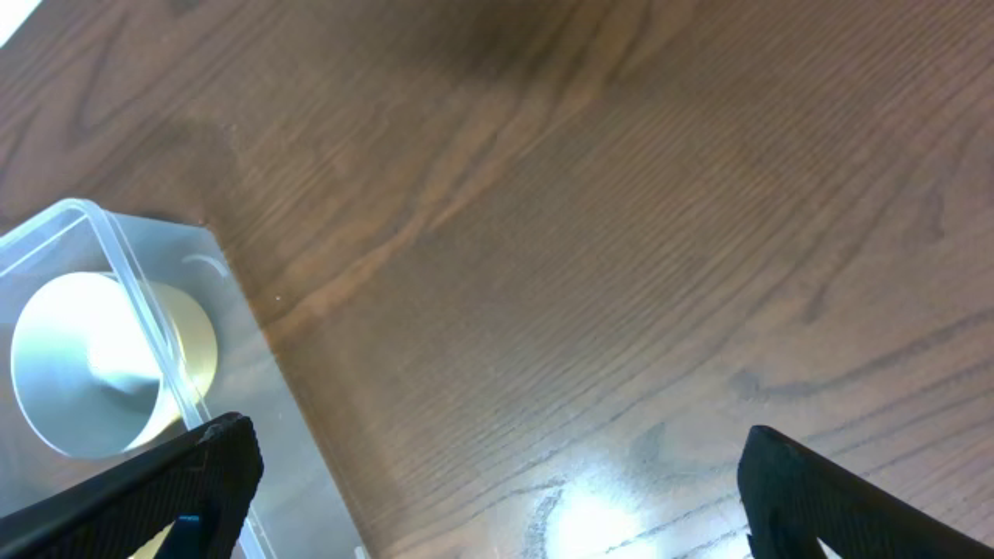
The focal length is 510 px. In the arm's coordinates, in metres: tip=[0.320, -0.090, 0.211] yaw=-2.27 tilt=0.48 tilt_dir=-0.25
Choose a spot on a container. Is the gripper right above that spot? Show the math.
Container: pixel (78, 238)
Going straight down, the gripper lands at: (574, 332)
Error right in the picture ~ -0.292 m
Error up in the picture ~ 0.057 m
Picture right, in the arm's axes = (cos(yaw), sin(yaw)) = (cos(-2.27), sin(-2.27)) = (-0.644, -0.765)
Picture up, in the arm's axes = (-sin(yaw), cos(yaw)) = (0.765, -0.644)
Move = error right * picture right + error up * picture up = -0.292 * (-0.644, -0.765) + 0.057 * (0.765, -0.644) = (0.232, 0.187) m
Target = tip + move = (0.320, -0.090) + (0.232, 0.187) = (0.552, 0.097) m
Length of the move = sqrt(0.232**2 + 0.187**2) = 0.298 m
Lined up (within 0.02 m)? 0.298 >= 0.02, so no
